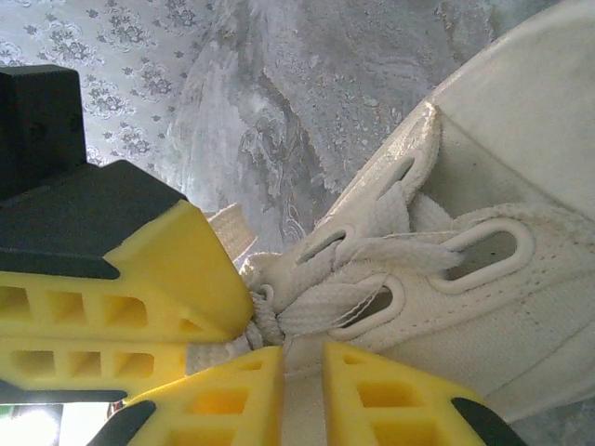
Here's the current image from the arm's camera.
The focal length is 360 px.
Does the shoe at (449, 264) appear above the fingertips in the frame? Yes.
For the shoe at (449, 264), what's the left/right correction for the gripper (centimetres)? 3.4 cm to the right to line up with the shoe at (449, 264).
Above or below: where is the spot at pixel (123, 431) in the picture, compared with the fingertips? In the picture, the spot at pixel (123, 431) is below the fingertips.
